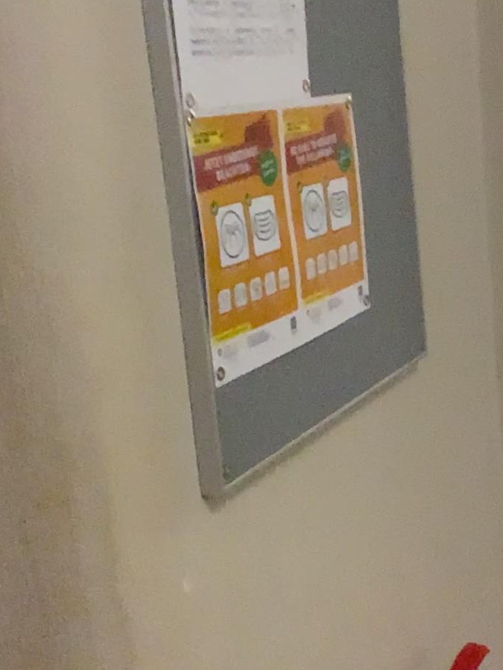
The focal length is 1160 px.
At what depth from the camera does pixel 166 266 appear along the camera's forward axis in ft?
2.81

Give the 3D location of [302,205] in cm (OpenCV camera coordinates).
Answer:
(5, -11, 102)

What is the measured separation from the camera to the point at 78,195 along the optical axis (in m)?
0.77

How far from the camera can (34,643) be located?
814mm

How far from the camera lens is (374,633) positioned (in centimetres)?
122

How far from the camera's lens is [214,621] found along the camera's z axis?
94 cm

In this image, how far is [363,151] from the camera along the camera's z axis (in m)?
1.13

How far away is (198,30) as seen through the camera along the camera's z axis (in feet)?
2.86

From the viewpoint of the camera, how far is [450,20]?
4.49 ft

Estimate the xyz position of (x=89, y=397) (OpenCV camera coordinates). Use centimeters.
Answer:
(-11, 4, 79)

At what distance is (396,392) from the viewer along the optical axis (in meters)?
1.27

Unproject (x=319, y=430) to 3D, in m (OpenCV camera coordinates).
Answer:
(0.06, 0.09, 1.09)

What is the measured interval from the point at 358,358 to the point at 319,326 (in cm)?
9
